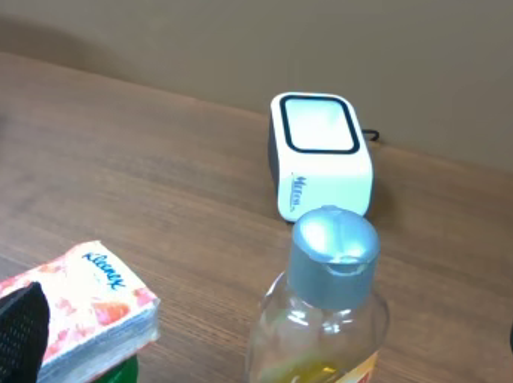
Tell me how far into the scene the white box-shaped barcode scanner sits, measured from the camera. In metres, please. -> 0.445
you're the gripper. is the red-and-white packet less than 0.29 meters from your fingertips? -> Yes
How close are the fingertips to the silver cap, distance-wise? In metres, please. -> 0.074
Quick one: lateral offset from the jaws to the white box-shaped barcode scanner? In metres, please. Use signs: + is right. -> 0.034
